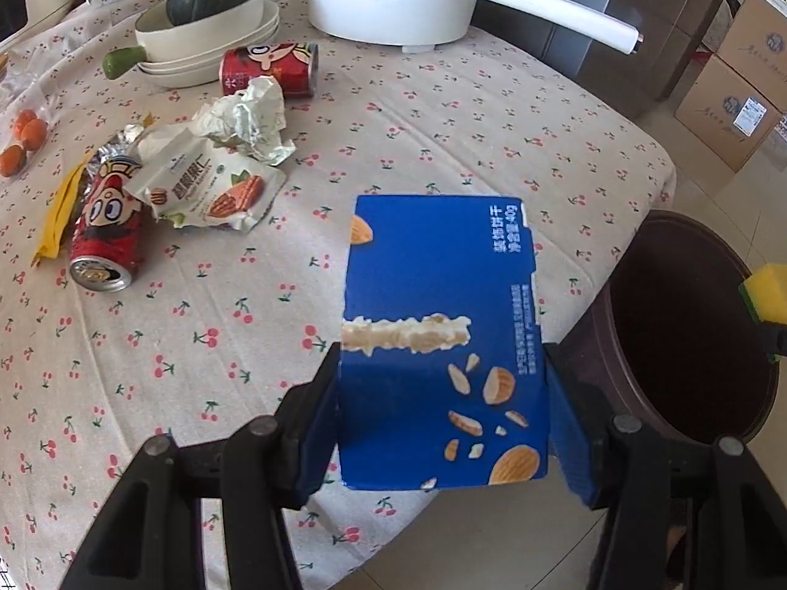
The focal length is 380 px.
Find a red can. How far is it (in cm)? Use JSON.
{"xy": [290, 62], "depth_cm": 27.4}
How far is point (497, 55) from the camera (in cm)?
44.0
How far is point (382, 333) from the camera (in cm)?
10.1
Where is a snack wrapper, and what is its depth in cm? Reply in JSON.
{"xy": [194, 181], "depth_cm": 22.2}
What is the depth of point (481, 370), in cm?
9.9
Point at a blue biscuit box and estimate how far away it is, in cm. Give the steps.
Pixel: (440, 387)
Opposite edges: (341, 343), (540, 340)
Size in pixels = √((540 - 341)² + (343 - 340)²) = 199 px
Physical size ≈ 5.5 cm
Distance = focal length × physical size / size in pixels = 380 × 5.5 / 199 = 10.5 cm
